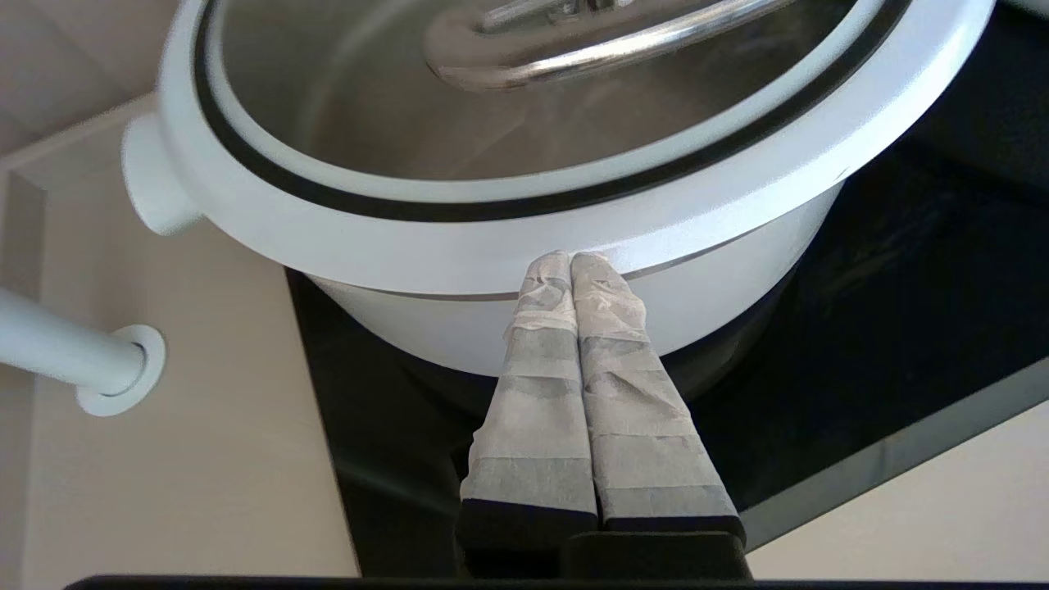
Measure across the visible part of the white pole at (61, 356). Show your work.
Physical size: about 3.0 cm
Edge pixels: (53, 377), (74, 324)
Size in the image = sqrt((74 - 53)^2 + (377 - 324)^2) = 57 px
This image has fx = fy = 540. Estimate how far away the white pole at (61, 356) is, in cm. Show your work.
Depth = focal length * physical size / size in the image = 540 * 3.0 / 57 = 28.4 cm
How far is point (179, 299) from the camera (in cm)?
34.3
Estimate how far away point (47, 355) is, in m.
0.27
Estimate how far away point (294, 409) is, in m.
0.29
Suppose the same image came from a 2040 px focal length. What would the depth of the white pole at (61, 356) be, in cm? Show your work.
Depth = focal length * physical size / size in the image = 2040 * 3.0 / 57 = 107.4 cm
